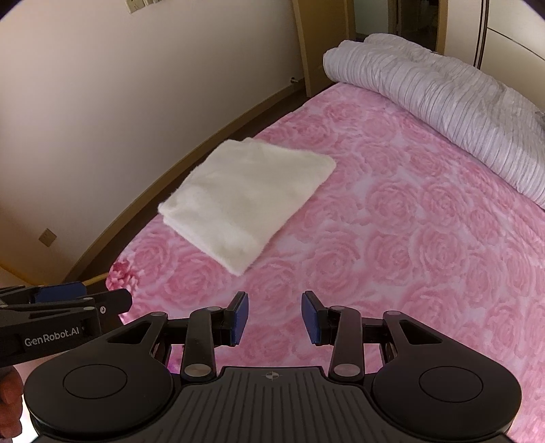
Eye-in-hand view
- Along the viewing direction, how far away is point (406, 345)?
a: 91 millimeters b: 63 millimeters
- b
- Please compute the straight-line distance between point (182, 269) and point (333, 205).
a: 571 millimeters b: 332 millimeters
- b
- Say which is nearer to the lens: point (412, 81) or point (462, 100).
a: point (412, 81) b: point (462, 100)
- b
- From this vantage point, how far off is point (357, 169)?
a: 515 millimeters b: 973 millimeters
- a
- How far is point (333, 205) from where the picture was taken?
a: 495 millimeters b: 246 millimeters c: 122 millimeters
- a
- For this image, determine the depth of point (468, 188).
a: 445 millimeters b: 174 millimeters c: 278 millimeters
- a
